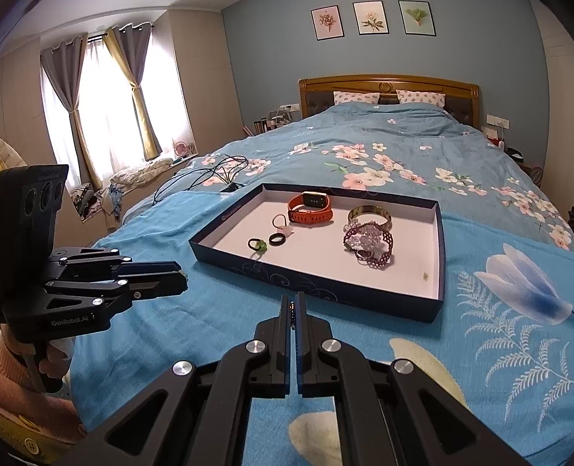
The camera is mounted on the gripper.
(1) Can you tell how far the point at (x=370, y=244) is from the camera, in inches?
Solution: About 10.1 in
(2) How far from the camera would you say the point at (x=352, y=113) is, in inches?
Solution: About 65.7 in
(3) What's the difference between how far the point at (x=178, y=151) is and how far the point at (x=344, y=177) is from the camera, in inches?
Solution: About 70.7 in
(4) Is it more than 40 in from the camera to the point at (x=391, y=168)? (Y/N)
Solution: N
(5) More than 5 in between the camera and the point at (x=299, y=241)? (Y/N)
Solution: Y
(6) Depth reading at the point at (x=371, y=229), in inches?
Solution: About 9.9 in
(7) Taking depth into account, what's the distance between the point at (x=371, y=229) and the point at (x=352, y=113), in inches?
Solution: About 69.9 in
